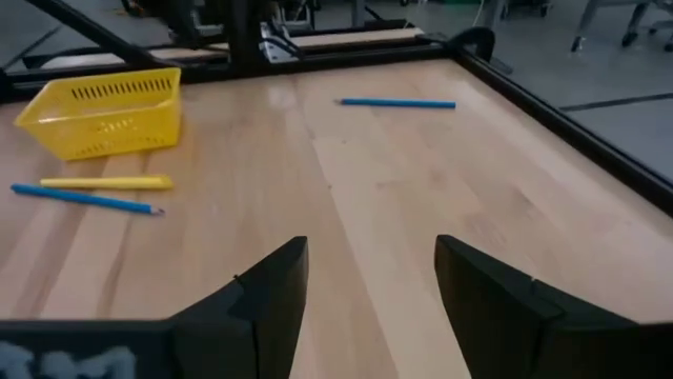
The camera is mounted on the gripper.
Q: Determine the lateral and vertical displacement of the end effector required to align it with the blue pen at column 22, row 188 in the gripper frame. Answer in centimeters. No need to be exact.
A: Left 33 centimeters, down 6 centimeters.
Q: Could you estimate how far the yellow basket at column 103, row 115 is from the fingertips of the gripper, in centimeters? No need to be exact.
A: 37 centimeters.
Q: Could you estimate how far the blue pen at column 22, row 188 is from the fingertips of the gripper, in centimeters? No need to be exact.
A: 40 centimeters.
